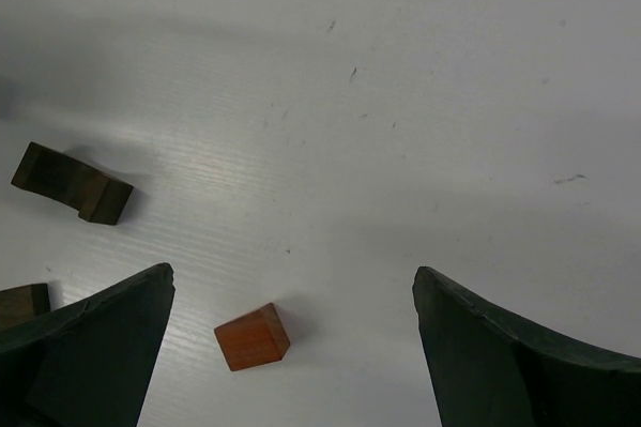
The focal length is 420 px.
If this photo were printed on thin paper and held up to a light, would the small dark cube at x=20, y=305 look to the left or right of the reddish-brown block at x=252, y=337 when seen from the back? Format: JSON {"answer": "right"}
Suppose the picture is reflected across a vertical line. Would the small dark cube at x=20, y=305 then sit to the right or left of the reddish-brown block at x=252, y=337? Format: JSON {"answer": "right"}
